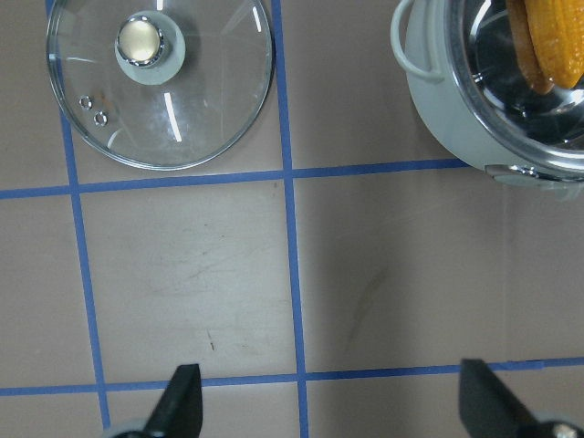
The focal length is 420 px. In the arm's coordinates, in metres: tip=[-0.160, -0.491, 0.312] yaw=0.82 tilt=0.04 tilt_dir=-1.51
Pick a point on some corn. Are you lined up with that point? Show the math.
Corn: pixel (557, 20)
Going straight down, the gripper lands at: (312, 235)
Offset right in the picture ≈ 0.206 m
Offset up in the picture ≈ 0.198 m
Picture right, in the arm's axes = (cos(yaw), sin(yaw)) = (cos(0.82), sin(0.82)) = (0.682, 0.731)
Picture up, in the arm's axes = (-sin(yaw), cos(yaw)) = (-0.731, 0.682)
Move = offset right × picture right + offset up × picture up = 0.206 × (0.682, 0.731) + 0.198 × (-0.731, 0.682) = (-0.004, 0.286) m
Goal = tip + move = (-0.160, -0.491) + (-0.004, 0.286) = (-0.164, -0.205) m
Distance to move = √((-0.004)² + 0.286²) = 0.286 m
Lined up (within 0.02 m)? 0.286 ≥ 0.02, so no
